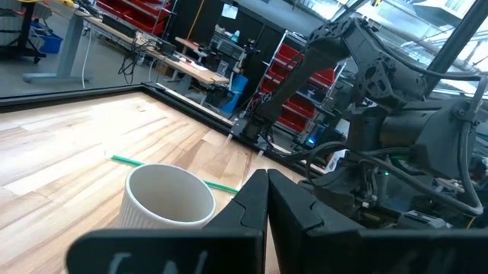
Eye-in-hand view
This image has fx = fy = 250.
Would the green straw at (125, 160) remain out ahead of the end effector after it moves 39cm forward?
No
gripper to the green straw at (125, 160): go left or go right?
Left
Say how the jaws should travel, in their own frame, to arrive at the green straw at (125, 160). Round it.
Left by 21cm, down by 12cm and forward by 28cm
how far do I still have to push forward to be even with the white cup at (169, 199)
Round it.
13cm
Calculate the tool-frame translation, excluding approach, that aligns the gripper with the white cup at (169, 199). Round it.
Left by 9cm and down by 9cm
